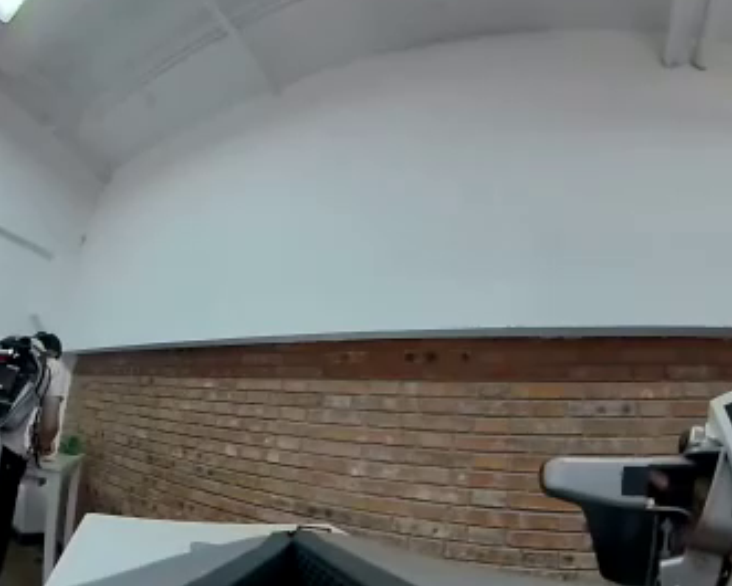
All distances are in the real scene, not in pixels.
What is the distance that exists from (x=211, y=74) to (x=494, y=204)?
190.3 centimetres

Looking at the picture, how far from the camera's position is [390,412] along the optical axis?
113.1 cm

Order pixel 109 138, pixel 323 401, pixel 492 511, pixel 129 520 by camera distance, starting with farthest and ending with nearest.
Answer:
1. pixel 109 138
2. pixel 323 401
3. pixel 492 511
4. pixel 129 520

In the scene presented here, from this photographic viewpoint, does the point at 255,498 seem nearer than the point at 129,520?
No

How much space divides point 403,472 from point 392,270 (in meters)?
0.693

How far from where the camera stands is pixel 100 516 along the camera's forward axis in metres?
0.580

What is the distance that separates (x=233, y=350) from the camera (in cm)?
142.5

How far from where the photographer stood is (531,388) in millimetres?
1053

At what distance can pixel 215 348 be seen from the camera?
4.798 feet

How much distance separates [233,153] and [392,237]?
3.938ft

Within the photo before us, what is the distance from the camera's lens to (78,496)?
1.288 metres

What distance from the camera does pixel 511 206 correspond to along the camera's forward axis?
1205 millimetres

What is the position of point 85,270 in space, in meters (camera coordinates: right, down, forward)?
(-2.026, -0.253, 1.939)

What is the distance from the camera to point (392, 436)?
1.091 metres

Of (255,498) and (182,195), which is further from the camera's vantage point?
(182,195)

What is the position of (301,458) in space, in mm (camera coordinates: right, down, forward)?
(-221, 615, 1125)

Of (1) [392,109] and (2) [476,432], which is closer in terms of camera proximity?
(2) [476,432]

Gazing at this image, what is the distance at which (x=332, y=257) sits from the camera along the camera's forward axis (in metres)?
1.315

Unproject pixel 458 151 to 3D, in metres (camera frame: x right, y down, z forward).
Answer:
(0.384, -0.573, 1.371)

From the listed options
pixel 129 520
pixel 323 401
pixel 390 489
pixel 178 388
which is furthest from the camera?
pixel 178 388

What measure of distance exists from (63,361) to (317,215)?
2.098 metres

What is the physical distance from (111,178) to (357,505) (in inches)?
124.90

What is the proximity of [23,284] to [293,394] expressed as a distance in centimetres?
217.9
